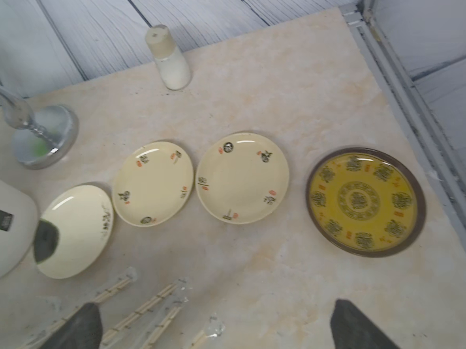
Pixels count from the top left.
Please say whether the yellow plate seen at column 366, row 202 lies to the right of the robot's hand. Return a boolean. True
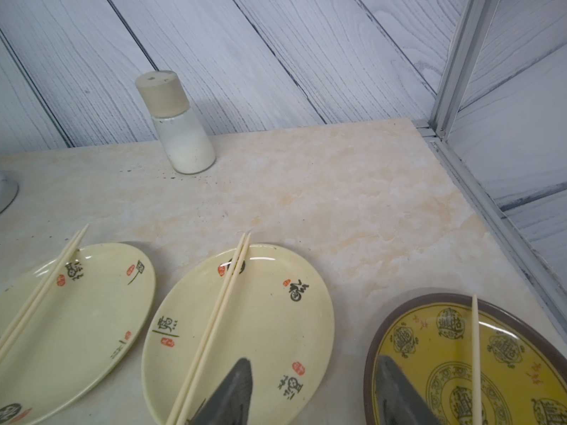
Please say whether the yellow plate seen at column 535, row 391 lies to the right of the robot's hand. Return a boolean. True
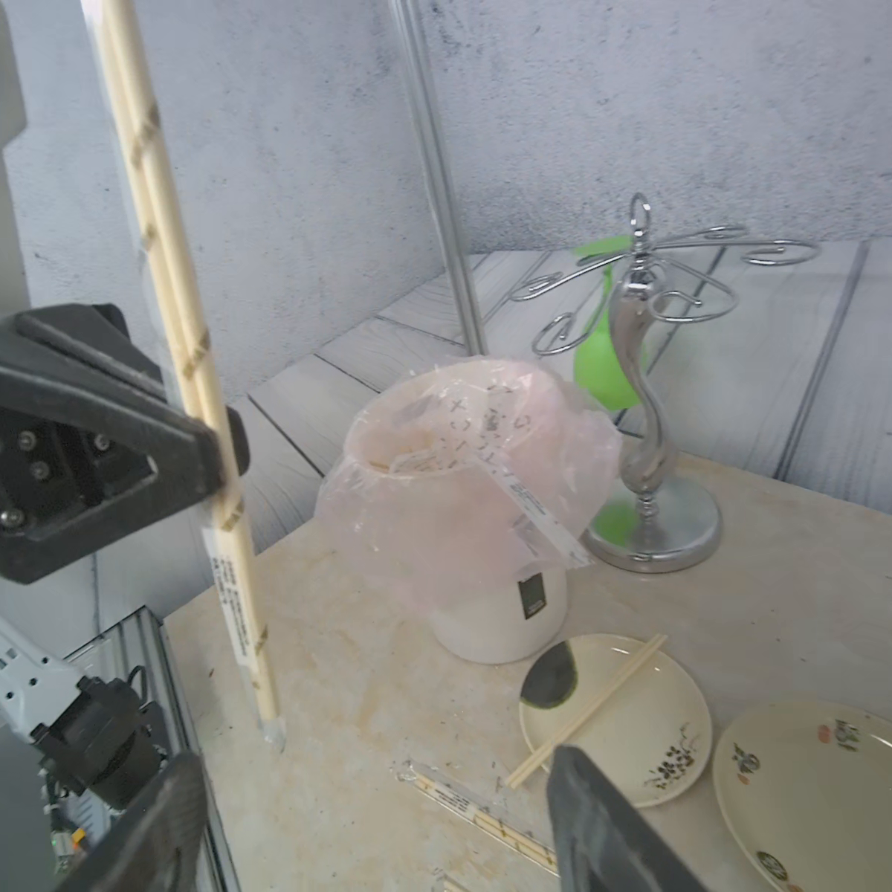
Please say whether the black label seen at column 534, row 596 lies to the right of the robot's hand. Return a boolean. True
